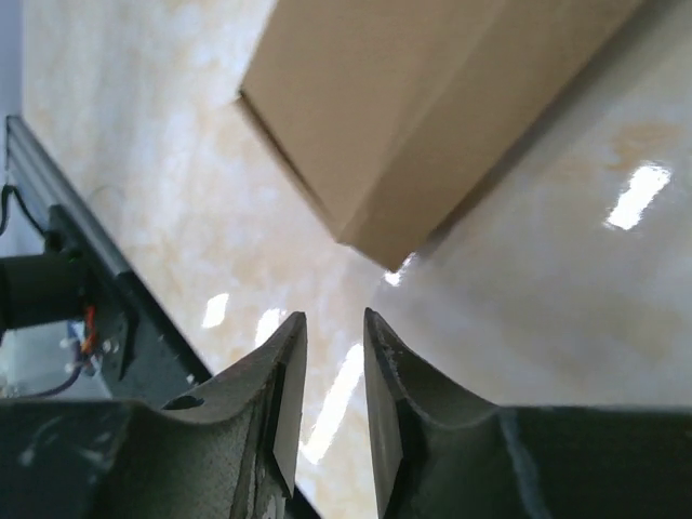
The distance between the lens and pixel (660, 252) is 0.109 m.
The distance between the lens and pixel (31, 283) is 0.342 m.
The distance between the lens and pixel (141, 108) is 0.296 m.
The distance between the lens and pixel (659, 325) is 0.111 m.
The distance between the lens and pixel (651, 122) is 0.107 m.
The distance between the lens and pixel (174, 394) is 0.301 m.
